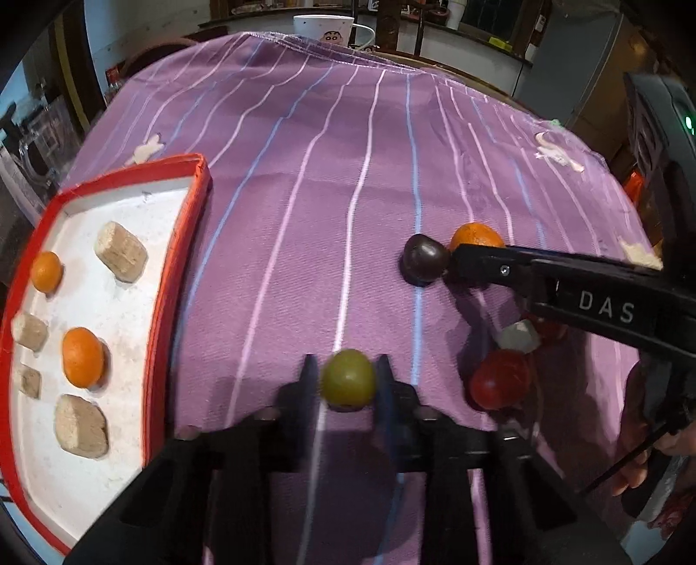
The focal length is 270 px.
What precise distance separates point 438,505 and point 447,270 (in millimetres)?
141

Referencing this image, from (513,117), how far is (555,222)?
0.296 metres

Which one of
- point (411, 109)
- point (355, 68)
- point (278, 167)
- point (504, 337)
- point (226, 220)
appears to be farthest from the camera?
point (355, 68)

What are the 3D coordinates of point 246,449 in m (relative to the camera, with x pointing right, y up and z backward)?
(-0.028, -0.043, -0.061)

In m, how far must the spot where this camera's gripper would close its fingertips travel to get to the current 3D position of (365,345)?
0.014

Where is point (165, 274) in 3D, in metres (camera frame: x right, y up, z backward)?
(-0.089, 0.009, -0.110)

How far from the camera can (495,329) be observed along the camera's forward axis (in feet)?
0.481

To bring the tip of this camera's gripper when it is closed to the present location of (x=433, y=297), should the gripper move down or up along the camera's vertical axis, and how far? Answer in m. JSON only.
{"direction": "up", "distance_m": 0.032}

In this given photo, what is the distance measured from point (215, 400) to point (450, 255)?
151mm

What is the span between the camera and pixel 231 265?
0.148 m

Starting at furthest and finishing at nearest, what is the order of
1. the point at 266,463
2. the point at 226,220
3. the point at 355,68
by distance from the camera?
the point at 355,68
the point at 226,220
the point at 266,463

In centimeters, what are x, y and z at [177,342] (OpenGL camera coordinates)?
(-9.2, -2.7, -12.3)

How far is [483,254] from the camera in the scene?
12.3cm

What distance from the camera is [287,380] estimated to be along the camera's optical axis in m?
0.124

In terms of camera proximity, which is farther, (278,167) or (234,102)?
(234,102)

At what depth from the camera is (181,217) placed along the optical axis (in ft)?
0.410

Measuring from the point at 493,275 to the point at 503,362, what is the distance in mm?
45

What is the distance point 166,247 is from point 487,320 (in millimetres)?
214

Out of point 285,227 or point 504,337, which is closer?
point 504,337

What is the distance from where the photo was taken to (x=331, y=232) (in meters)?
0.166

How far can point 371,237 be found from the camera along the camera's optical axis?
0.547 ft

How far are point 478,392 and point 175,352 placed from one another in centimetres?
16.1

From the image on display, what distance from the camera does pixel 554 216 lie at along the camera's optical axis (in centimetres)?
21.1

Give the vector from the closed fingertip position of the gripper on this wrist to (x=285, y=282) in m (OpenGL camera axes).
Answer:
(-0.034, 0.041, -0.017)

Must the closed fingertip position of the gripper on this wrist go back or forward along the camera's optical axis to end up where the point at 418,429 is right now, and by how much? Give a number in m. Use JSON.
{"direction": "back", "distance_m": 0.058}

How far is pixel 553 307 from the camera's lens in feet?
0.224

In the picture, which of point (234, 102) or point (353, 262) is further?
point (234, 102)
